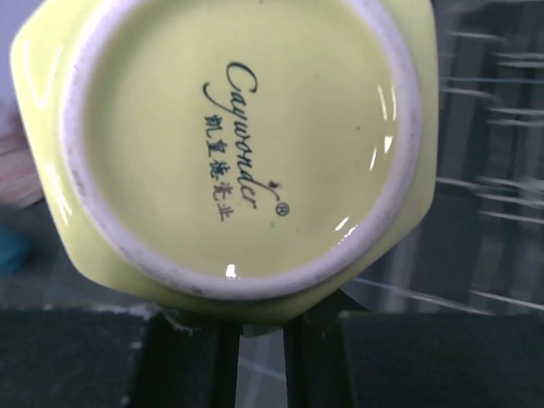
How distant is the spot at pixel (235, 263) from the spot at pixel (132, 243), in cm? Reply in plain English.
The spot at pixel (132, 243) and the spot at pixel (235, 263) sit about 1.9 centimeters from each other.
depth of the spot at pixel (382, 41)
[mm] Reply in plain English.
The depth of the spot at pixel (382, 41) is 67 millimeters.
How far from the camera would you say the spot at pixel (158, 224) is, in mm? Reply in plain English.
Along the camera's viewing axis, the spot at pixel (158, 224) is 67 millimeters out.
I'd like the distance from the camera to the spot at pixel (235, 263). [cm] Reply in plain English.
Looking through the camera, the spot at pixel (235, 263) is about 6.9 centimeters away.
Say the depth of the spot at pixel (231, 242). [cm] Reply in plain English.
In camera coordinates, the spot at pixel (231, 242) has a depth of 6.9 centimeters.
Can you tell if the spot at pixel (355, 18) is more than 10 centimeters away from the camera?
No.
